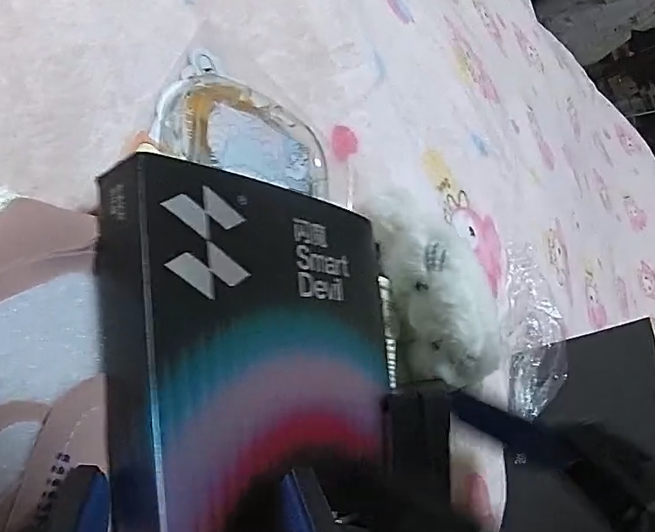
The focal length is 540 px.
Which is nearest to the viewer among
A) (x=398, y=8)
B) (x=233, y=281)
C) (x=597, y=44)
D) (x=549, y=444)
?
(x=233, y=281)

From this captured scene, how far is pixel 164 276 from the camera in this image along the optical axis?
110 millimetres

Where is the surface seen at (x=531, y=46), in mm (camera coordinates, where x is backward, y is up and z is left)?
(-746, 341, -332)

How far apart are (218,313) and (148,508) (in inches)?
1.81

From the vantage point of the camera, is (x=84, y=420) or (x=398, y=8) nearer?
(x=84, y=420)

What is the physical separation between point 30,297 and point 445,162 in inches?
10.93

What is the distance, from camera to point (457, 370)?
8.79 inches

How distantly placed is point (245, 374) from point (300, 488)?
0.099ft

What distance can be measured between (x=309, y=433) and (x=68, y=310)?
0.226 ft

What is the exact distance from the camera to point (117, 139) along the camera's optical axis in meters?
0.140

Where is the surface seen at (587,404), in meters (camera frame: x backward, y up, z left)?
(-0.312, -0.079, -0.173)

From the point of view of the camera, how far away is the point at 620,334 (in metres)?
0.329

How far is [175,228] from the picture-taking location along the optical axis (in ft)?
0.381

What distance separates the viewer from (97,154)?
5.29 inches

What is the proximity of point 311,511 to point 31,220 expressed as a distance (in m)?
0.088

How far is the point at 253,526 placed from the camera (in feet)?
0.374

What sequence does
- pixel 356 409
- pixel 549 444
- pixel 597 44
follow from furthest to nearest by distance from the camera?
pixel 597 44 > pixel 549 444 > pixel 356 409

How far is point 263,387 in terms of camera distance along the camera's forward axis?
0.126 metres

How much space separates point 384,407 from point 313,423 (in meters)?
0.038

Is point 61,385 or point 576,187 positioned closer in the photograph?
point 61,385

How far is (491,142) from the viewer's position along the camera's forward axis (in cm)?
41.4

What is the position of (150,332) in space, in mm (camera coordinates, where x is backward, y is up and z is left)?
(-104, -13, 36)

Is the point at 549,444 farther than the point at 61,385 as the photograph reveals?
Yes
